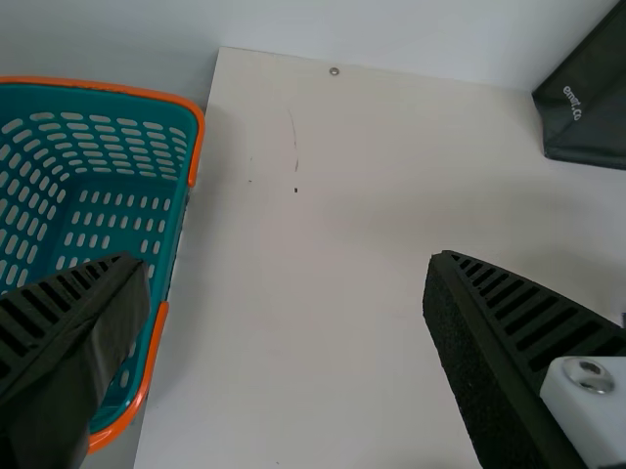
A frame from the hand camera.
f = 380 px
How far away from the viewer does the basket at 180,210 sit, in centimeters?
38.2

What is the depth value of the point at 271,231, in centimeters?
45.2

Tell me how far into the scene the point at 225,353 sits, measured from the camera. (in centimeters)
39.0

Compared with the point at 500,215, is the point at 20,73 closer to the camera? Write 1 for yes and 0 for no.
0

How big is the depth gap between the point at 223,211 and the point at 85,329, in centimeters?
37.4

